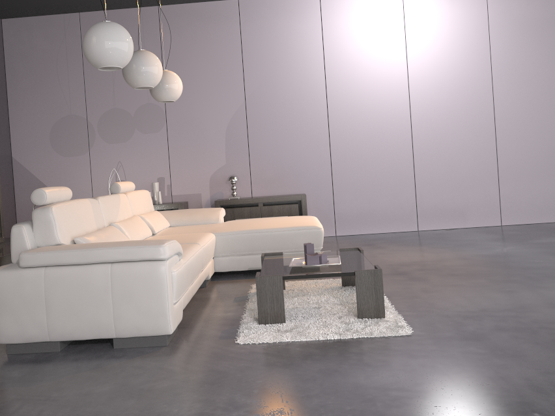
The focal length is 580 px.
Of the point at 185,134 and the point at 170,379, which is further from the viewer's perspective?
the point at 185,134

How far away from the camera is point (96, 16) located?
7009 millimetres

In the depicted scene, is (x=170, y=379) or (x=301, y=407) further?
(x=170, y=379)

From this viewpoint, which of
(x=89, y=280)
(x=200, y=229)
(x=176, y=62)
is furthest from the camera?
(x=176, y=62)

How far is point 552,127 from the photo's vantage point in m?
7.04

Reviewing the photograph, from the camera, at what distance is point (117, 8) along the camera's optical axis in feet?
22.9

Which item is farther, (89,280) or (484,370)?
(89,280)

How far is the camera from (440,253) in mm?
5364

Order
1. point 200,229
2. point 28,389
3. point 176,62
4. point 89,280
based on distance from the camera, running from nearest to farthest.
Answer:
point 28,389 → point 89,280 → point 200,229 → point 176,62

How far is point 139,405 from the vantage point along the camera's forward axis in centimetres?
223

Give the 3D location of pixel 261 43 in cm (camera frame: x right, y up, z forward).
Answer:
(-20, 202, 701)

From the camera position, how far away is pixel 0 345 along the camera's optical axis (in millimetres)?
3189

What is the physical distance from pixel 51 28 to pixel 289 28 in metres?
2.98

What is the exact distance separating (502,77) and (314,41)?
2.31 metres

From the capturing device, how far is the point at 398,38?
6.99 m

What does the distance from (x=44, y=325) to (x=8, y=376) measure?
1.14ft

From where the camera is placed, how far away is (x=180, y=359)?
109 inches

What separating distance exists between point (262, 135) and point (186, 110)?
1.00m

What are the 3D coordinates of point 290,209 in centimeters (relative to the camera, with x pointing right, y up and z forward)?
(15, -1, 672)

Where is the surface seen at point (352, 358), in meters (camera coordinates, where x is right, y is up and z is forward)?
(0.34, -0.67, 2.64)

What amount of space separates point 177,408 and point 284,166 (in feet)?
16.7

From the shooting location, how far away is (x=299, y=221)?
4.96 m

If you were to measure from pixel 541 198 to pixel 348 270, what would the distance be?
4.73 metres
